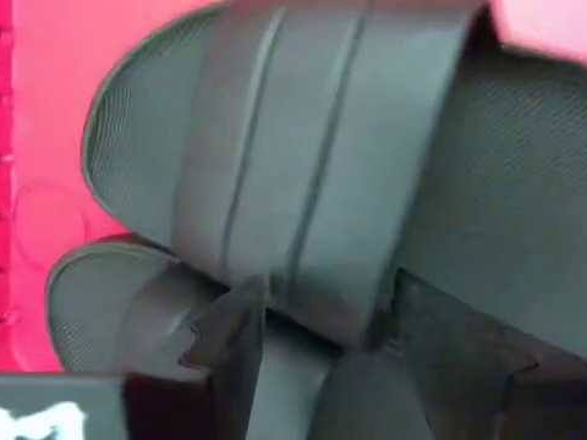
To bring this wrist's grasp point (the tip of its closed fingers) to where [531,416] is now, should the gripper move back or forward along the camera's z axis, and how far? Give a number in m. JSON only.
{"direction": "back", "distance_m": 0.055}

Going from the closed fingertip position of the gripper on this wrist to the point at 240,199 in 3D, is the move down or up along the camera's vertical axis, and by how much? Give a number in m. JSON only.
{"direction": "up", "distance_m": 0.025}

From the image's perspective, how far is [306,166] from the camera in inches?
4.15

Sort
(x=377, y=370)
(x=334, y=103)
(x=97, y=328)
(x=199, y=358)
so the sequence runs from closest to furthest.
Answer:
(x=199, y=358) → (x=334, y=103) → (x=377, y=370) → (x=97, y=328)

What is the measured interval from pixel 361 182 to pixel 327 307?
36mm

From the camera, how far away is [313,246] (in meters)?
0.108

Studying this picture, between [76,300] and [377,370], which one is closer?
[377,370]

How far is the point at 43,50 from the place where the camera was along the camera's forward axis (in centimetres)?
18.6

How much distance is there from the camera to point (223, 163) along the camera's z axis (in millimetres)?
117

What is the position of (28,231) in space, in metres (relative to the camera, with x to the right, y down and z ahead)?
(-0.139, 0.006, 0.204)

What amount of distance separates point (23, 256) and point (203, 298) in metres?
0.135

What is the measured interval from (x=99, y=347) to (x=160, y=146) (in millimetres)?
96

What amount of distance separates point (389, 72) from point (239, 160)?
0.153 ft

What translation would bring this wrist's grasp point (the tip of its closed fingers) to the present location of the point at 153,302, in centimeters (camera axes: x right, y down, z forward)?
(-5.8, 1.0, 2.8)

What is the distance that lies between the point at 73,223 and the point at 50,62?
78mm

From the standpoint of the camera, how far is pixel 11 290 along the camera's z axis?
21.2 cm

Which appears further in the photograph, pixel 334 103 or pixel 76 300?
pixel 76 300

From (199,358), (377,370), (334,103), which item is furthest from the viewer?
(377,370)

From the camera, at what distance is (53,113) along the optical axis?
190 mm

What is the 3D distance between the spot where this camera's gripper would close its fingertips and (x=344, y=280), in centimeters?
0.6

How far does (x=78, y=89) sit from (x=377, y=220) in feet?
0.532

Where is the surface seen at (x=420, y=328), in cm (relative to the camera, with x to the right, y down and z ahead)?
(2.8, 2.4, 8.7)

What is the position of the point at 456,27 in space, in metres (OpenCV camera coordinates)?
(0.038, -0.045, 0.091)

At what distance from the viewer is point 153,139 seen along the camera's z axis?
14.8cm

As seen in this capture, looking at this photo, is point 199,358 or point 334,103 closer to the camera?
point 199,358

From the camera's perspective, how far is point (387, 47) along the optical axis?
0.096m

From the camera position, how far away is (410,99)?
0.095 meters
